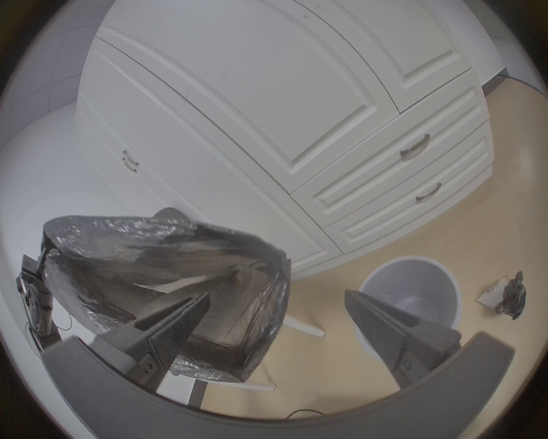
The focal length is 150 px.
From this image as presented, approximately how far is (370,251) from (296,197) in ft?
1.38

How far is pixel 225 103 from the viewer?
12.60 inches

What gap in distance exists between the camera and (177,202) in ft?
1.91

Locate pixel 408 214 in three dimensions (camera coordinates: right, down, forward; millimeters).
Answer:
(489, -22, 419)

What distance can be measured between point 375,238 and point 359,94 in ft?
1.62

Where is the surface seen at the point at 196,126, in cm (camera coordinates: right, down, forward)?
(-23.3, -28.4, 36.9)

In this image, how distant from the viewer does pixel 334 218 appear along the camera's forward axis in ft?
1.62

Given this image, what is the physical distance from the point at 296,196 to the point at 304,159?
0.12m

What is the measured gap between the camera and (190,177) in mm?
488

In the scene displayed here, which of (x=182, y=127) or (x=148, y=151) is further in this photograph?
(x=148, y=151)

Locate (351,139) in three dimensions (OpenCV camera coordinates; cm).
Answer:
(20.4, -21.1, 32.8)

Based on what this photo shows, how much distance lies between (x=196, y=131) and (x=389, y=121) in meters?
0.54

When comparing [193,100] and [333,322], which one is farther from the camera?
[333,322]

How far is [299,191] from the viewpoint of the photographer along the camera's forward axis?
1.491 feet

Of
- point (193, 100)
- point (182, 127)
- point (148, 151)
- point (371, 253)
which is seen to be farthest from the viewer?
point (371, 253)

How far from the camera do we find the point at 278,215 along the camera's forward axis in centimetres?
53.3

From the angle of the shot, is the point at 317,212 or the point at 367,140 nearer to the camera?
the point at 367,140

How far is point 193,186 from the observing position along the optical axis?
513 mm

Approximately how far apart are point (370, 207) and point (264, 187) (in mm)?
360

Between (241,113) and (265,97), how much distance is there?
0.08m

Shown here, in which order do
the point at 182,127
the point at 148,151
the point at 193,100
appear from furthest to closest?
the point at 148,151
the point at 182,127
the point at 193,100

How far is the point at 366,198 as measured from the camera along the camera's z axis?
42.1cm

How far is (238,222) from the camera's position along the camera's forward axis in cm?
59.1
